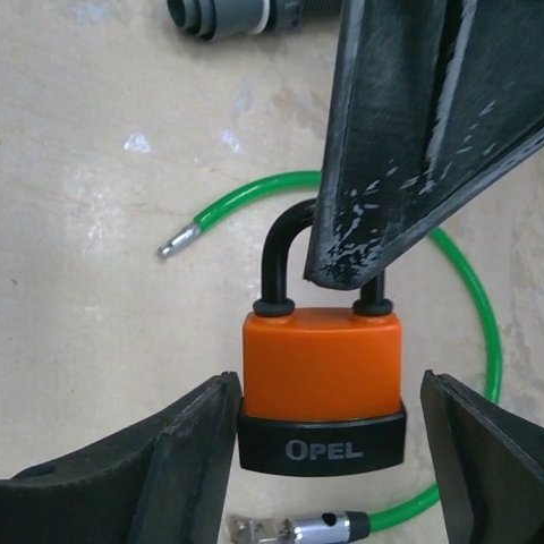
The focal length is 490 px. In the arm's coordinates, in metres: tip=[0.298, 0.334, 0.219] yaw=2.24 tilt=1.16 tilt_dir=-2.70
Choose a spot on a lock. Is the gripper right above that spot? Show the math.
Lock: pixel (321, 424)
Where the gripper would land: (332, 365)
Offset right in the picture ≈ -0.012 m
Offset up in the picture ≈ -0.016 m
Picture right, in the arm's axes = (cos(yaw), sin(yaw)) = (cos(2.24), sin(2.24)) = (-0.620, 0.784)
Picture up, in the arm's axes = (-sin(yaw), cos(yaw)) = (-0.784, -0.620)
Move = offset right × picture right + offset up × picture up = -0.012 × (-0.620, 0.784) + (-0.016) × (-0.784, -0.620) = (0.020, 0.001) m
Goal = tip + move = (0.298, 0.334) + (0.020, 0.001) = (0.318, 0.335) m
Length of the move = √(0.020² + 0.001²) = 0.02002 m
Lined up (within 0.02 m)? 0.02002 ≥ 0.02, so no
